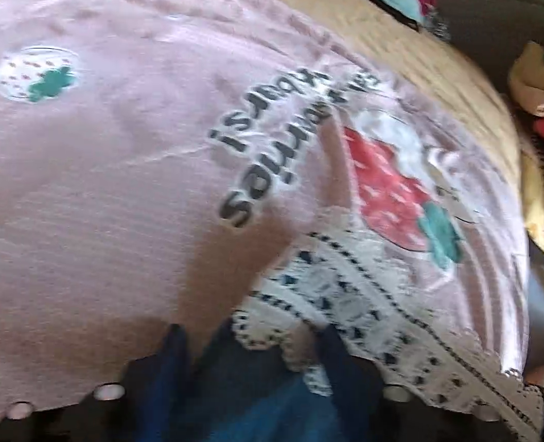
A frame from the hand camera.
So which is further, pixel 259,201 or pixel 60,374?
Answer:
Pixel 259,201.
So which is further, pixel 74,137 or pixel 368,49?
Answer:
Pixel 368,49.
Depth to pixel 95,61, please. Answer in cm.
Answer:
17.7 cm.
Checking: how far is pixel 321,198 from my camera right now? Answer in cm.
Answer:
16.4 cm.
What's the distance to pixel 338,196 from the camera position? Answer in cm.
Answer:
16.5 cm.
